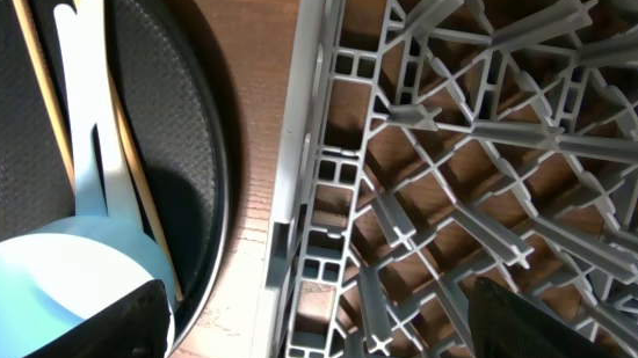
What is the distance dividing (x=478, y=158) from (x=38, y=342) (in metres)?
0.314

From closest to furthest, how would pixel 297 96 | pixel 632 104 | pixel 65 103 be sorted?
pixel 297 96 < pixel 632 104 < pixel 65 103

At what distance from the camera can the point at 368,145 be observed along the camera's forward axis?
9.89 inches

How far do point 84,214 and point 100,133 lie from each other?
57mm

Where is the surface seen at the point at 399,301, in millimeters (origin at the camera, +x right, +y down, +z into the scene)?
(58, 88, 272)

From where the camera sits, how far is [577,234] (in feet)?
0.683

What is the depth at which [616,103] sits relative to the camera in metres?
0.223

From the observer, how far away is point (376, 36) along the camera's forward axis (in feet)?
0.780

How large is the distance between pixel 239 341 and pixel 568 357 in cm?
25.8

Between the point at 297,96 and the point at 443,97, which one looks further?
the point at 443,97

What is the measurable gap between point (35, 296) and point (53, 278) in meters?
0.015

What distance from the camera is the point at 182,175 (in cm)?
25.7

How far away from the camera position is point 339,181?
0.798 feet

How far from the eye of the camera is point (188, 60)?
23.6cm

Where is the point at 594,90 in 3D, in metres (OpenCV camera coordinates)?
(0.170, -0.054, 0.229)

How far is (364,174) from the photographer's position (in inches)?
9.59

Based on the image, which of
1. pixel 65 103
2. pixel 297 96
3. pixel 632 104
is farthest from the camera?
pixel 65 103

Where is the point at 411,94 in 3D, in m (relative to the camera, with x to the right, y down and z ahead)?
(0.057, -0.053, 0.234)

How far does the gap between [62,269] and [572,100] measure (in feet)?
1.165

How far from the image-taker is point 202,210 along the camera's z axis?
260 millimetres

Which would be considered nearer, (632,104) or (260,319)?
(260,319)

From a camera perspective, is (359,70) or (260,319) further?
(359,70)

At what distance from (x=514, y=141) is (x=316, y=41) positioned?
0.135m
